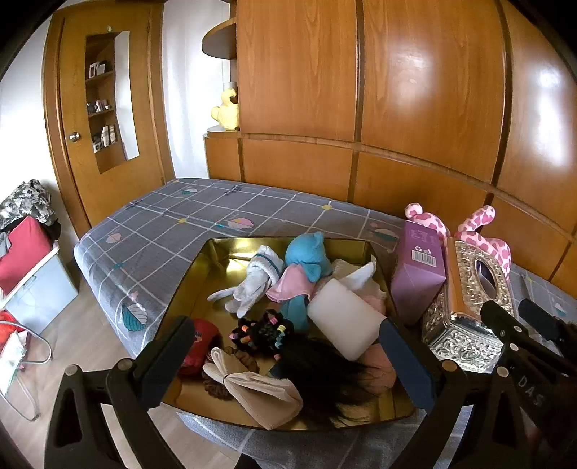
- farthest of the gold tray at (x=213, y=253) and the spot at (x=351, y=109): spot at (x=351, y=109)
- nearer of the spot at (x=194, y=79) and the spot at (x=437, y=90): spot at (x=437, y=90)
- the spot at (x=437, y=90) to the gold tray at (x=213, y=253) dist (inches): 24
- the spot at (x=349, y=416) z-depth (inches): 7
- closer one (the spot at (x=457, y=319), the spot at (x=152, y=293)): spot at (x=457, y=319)
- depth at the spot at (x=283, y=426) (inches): 7
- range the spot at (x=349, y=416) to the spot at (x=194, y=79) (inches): 72
